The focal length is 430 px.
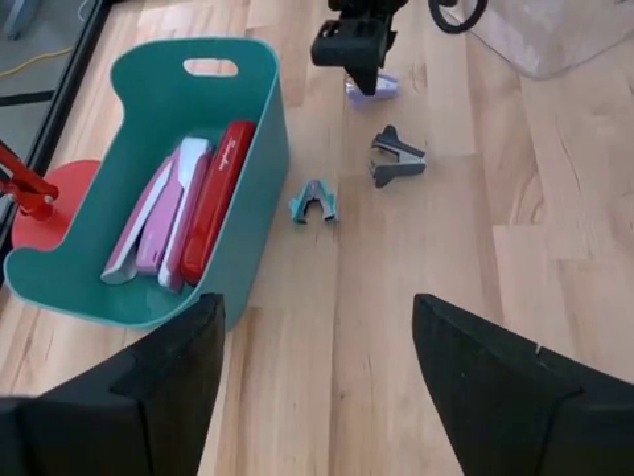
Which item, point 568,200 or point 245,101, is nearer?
point 568,200

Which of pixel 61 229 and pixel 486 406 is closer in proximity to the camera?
pixel 486 406

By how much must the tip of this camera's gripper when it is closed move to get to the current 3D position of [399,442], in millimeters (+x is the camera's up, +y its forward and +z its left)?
(-136, 219, -61)

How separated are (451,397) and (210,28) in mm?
632

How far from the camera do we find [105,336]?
1.342 feet

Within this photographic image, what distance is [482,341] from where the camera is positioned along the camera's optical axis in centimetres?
7.9

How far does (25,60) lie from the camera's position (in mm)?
2159

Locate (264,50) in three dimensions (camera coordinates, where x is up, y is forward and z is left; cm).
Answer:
(17.0, 38.6, 4.8)

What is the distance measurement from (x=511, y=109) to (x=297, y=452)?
387mm

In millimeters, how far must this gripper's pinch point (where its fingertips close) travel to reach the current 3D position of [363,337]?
269

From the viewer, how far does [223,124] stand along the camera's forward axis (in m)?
0.48

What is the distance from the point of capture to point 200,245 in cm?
38.2

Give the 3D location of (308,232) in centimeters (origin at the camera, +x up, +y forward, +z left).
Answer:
(0.6, 42.3, 0.9)

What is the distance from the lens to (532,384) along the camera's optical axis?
66mm

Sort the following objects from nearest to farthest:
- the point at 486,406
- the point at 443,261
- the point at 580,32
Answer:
the point at 486,406 < the point at 443,261 < the point at 580,32

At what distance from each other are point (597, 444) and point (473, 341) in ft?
0.09

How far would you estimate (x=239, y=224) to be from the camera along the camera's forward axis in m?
0.34

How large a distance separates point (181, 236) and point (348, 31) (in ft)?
0.76

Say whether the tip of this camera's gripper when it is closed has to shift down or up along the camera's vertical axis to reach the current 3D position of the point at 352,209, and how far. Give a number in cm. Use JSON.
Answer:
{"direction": "up", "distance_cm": 4.8}

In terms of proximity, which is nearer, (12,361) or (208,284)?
(208,284)

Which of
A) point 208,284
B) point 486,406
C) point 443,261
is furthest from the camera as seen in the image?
point 443,261

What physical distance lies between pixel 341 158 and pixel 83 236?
0.27 meters

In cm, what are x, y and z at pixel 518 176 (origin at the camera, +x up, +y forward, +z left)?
(5.7, 41.5, -18.7)

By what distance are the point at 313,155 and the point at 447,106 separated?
15.0 centimetres

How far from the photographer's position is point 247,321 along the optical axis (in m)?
0.39

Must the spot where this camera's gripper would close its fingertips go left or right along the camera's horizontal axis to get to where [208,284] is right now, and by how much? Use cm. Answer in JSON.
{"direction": "left", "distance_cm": 7.8}

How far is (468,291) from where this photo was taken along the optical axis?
373 millimetres
